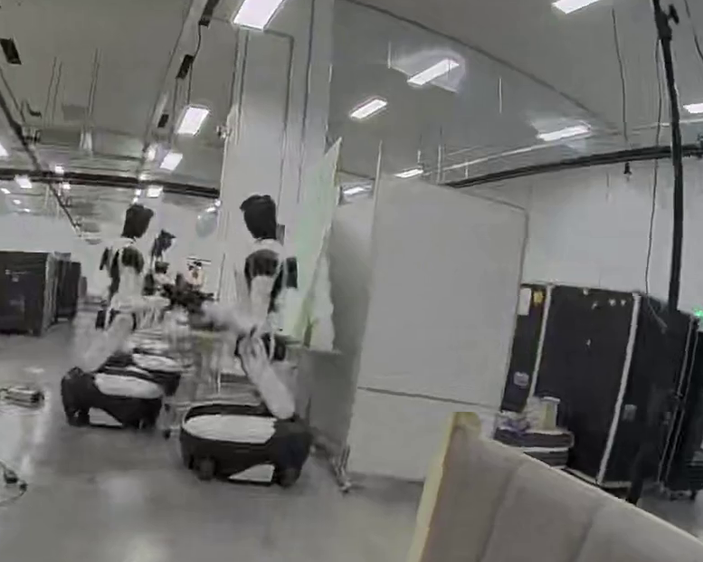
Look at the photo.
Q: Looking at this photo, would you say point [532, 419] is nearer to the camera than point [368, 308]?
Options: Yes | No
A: No
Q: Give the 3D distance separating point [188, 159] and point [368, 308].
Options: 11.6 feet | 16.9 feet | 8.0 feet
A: 16.9 feet
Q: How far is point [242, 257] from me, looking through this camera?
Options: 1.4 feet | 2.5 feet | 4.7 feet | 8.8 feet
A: 8.8 feet
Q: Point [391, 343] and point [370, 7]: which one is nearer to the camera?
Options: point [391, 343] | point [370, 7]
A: point [391, 343]
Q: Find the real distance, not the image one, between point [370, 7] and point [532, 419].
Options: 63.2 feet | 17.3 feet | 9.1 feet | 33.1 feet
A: 17.3 feet
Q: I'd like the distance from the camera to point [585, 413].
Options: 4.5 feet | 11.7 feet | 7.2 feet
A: 11.7 feet
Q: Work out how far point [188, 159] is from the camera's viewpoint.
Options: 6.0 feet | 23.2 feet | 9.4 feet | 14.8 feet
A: 23.2 feet
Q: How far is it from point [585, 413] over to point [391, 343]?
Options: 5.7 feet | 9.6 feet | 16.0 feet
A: 5.7 feet
